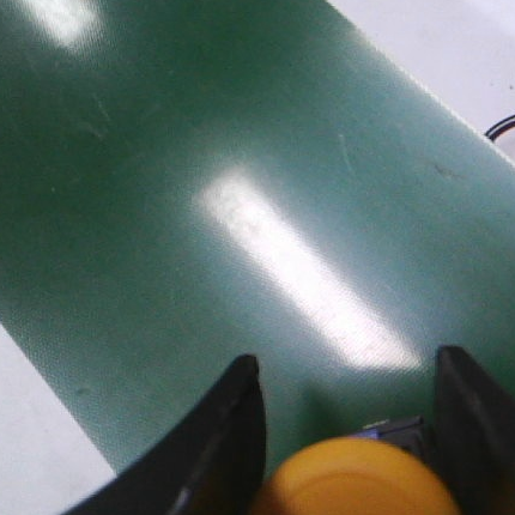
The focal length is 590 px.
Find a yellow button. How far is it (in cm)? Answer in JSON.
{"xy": [349, 488], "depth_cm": 9.2}
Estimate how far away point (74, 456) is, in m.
0.242
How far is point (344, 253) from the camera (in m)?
0.176
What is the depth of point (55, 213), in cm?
18.9
